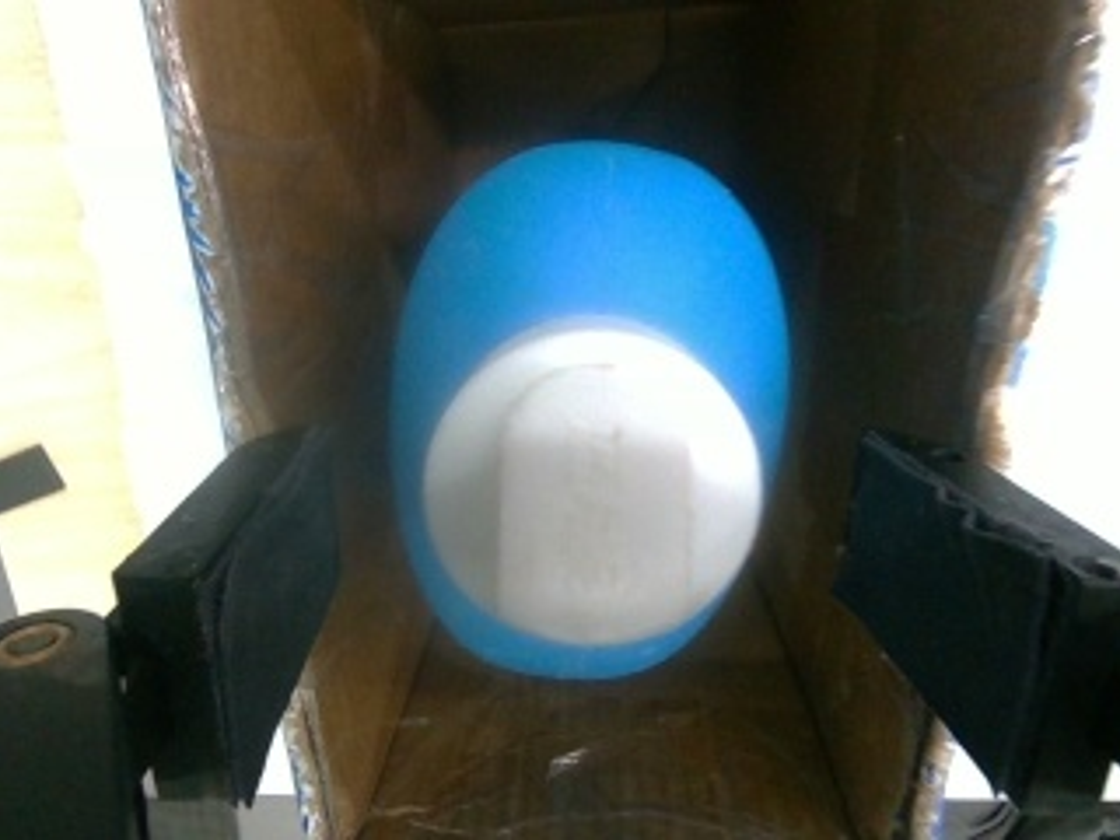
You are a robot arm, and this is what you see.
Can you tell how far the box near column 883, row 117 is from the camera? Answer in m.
0.123 meters
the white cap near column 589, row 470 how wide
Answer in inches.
1.2 inches
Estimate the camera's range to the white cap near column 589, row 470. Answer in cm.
6.7 centimeters
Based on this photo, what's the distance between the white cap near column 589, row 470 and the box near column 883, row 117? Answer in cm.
9.4 centimeters
